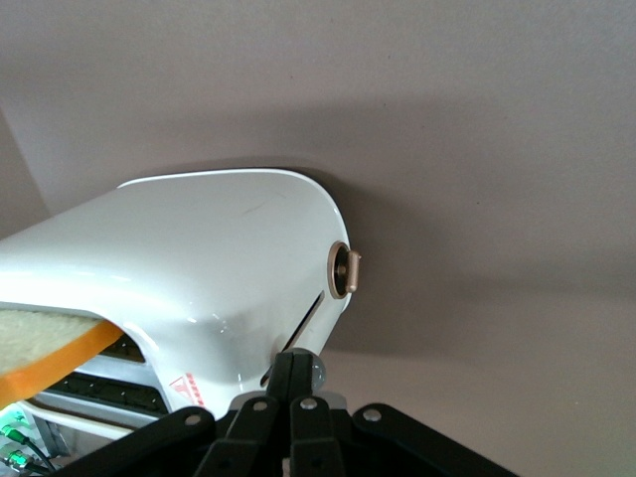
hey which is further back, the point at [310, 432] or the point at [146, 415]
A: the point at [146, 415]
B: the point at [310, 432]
A: the point at [146, 415]
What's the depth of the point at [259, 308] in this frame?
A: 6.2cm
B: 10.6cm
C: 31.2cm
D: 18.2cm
D: 18.2cm
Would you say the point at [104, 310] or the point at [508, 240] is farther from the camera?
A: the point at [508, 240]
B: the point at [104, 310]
A: the point at [508, 240]
